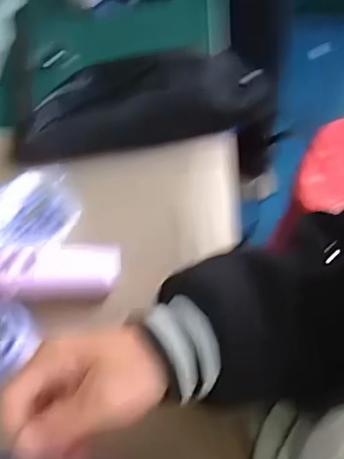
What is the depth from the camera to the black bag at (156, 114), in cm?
61.3
